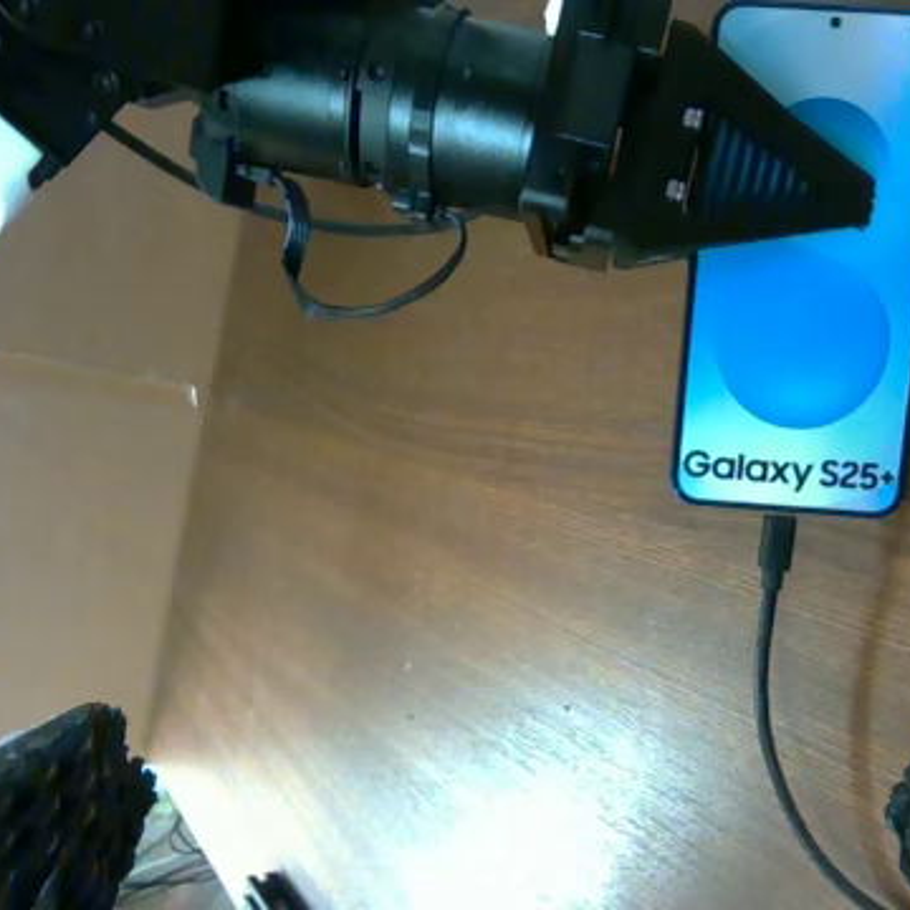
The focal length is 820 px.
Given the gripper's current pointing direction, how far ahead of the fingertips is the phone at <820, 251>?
0.190 metres

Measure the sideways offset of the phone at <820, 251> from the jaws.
right: 0.091 metres

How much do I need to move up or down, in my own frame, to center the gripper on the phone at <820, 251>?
up: 0.022 metres

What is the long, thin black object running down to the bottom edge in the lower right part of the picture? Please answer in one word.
Cable

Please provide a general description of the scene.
A black robotic arm with a pointed gripper extends across the top of the picture, over a smartphone with a bright blue screen. The phone lies on a brown wood-grain surface with a black cable at its lower end. Brown cardboard-like panels stand along the left side, and bright light reflects off the surface near the bottom.

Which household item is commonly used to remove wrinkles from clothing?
A clothes iron

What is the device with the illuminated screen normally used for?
It is normally used for making calls, sending messages and running applications.

